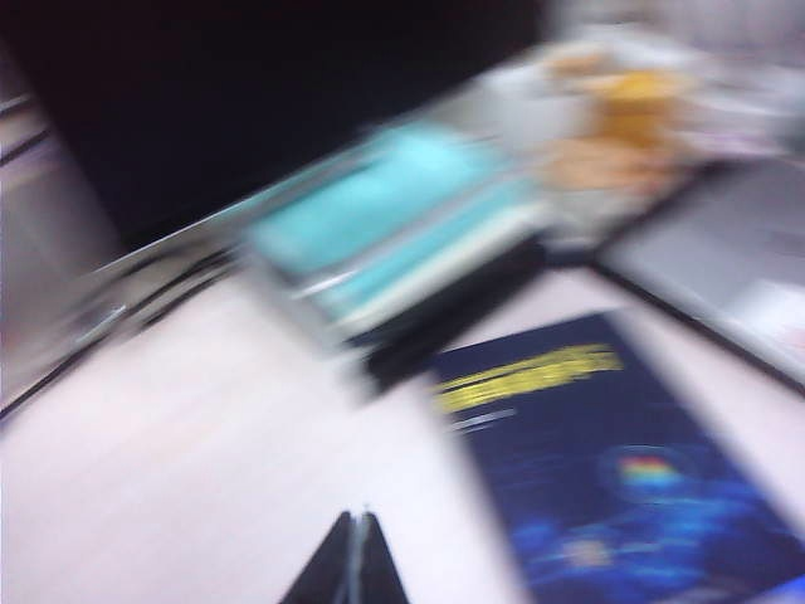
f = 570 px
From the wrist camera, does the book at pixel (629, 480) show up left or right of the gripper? Right
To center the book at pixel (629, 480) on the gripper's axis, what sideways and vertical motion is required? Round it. 17 centimeters right; 25 centimeters down
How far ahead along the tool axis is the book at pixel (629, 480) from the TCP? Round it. 25 centimeters
